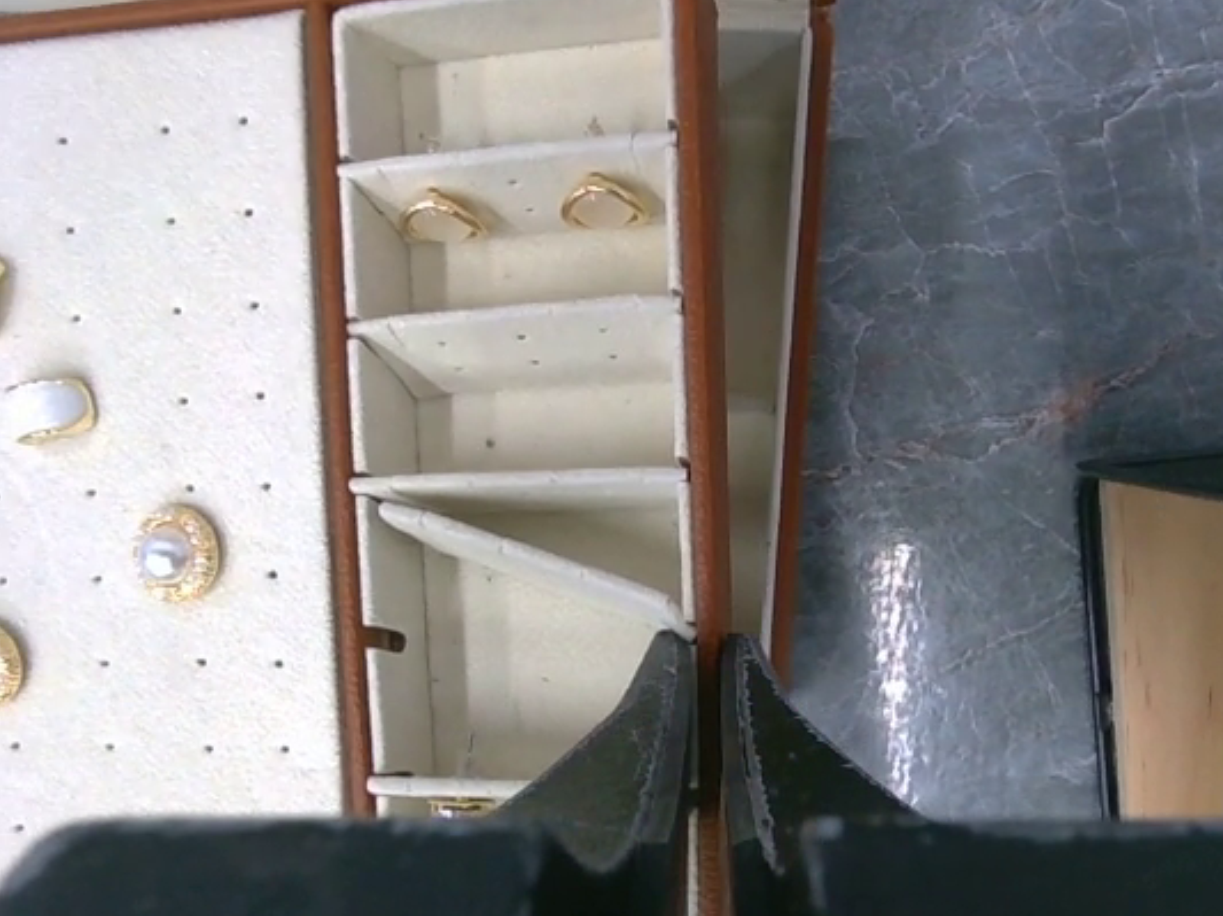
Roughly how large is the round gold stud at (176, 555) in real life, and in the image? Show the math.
Real size ≈ 1.6 cm
Edge pixels: (176, 506), (176, 600)
Size in pixels = 600 - 506 = 94 px
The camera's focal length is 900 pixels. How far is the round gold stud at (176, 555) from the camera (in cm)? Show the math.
Depth = focal length × real size / size in pixels = 900 × 1.6 / 94 = 15.3 cm
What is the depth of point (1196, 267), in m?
0.25
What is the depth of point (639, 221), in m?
0.14
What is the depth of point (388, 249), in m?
0.15
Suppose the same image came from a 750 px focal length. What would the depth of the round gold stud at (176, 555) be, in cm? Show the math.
Depth = focal length × real size / size in pixels = 750 × 1.6 / 94 = 12.8 cm
